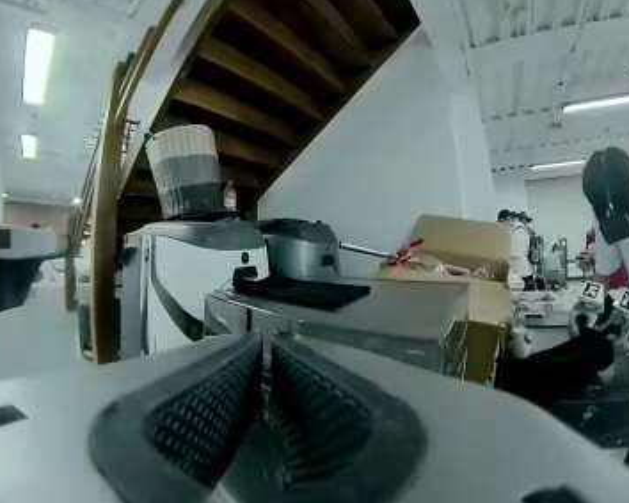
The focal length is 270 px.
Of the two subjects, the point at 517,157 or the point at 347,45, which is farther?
the point at 517,157

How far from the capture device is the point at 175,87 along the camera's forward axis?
1.106 metres

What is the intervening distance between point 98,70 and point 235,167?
150.8cm

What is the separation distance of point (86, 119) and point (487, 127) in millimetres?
5799

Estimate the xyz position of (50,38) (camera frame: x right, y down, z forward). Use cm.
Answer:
(-165.2, -129.4, 84.7)

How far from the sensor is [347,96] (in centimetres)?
190.1

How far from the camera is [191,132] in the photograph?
107.9 centimetres

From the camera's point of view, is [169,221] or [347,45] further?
[347,45]

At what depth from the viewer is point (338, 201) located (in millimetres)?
2128

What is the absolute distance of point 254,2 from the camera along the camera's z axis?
1005 mm

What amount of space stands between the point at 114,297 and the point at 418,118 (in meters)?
2.573

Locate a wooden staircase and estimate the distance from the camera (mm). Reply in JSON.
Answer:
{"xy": [304, 41], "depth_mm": 1401}

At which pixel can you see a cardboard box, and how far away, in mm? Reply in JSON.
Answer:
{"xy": [464, 244], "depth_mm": 1570}

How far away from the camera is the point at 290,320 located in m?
0.544

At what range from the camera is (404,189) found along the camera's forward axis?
1.882 meters

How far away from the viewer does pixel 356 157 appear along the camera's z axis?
2.012 meters

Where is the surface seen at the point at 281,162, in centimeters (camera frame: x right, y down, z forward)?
(-28.0, -77.9, 226.2)

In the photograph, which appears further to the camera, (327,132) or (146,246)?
(327,132)

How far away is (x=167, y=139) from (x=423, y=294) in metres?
1.209
